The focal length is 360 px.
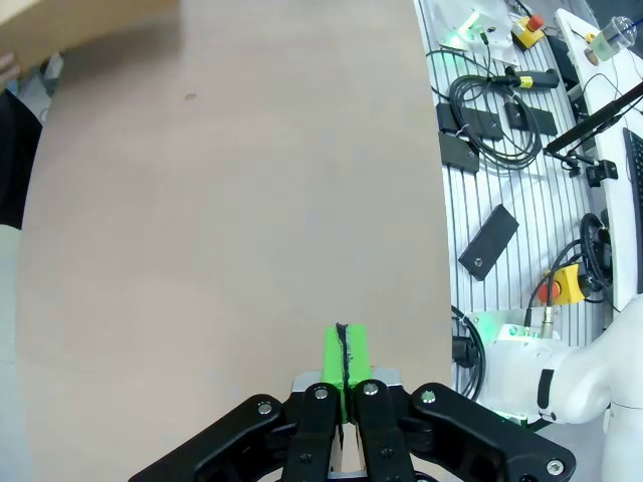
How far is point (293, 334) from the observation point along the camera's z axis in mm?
432

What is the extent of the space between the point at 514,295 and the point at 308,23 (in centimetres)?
61.8

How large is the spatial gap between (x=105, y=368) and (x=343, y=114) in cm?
46.6

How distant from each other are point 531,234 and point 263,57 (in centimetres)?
60.7

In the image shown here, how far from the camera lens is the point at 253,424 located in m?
0.104

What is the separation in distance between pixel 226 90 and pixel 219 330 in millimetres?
326

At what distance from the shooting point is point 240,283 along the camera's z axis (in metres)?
0.430

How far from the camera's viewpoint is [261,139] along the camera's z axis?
1.511 feet

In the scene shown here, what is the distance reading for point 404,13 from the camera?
0.539 meters

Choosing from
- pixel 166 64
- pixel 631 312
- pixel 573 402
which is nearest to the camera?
pixel 631 312

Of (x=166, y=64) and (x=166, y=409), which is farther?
(x=166, y=64)

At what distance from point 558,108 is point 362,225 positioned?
2.222 ft

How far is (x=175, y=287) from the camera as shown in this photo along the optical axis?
0.415m

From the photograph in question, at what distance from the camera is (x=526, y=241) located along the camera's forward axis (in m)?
0.665

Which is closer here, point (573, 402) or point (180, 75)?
point (573, 402)

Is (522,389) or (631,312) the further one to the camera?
(522,389)

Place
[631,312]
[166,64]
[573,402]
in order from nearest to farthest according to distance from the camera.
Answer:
[631,312] < [573,402] < [166,64]

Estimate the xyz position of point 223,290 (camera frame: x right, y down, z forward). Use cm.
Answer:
(-12.4, 4.2, 42.5)

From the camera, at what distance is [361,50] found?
0.509 m

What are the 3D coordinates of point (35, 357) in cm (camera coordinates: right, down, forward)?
(-39.4, 13.8, 36.6)

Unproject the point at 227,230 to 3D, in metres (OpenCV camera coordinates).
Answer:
(-0.122, -0.032, 0.436)

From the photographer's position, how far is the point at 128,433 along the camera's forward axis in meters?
0.376

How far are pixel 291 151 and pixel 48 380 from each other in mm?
458
